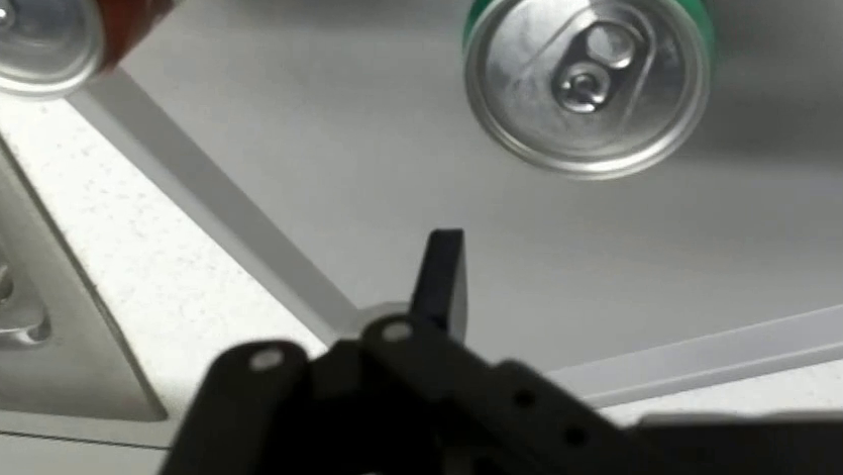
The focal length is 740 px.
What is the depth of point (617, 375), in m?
0.39
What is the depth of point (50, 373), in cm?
46.1
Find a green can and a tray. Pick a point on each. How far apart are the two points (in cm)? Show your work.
Green can: pixel (588, 26), depth ≈ 15.2 cm
Tray: pixel (664, 279), depth ≈ 34.7 cm
Gap across the image ≈ 9.6 cm
Depth gap = 34.7 - 15.2 = 19.5 cm
Total distance = √(gap across the image² + depth gap²) = √(9.6² + 19.5²) = 21.7 cm
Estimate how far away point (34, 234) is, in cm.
37.9
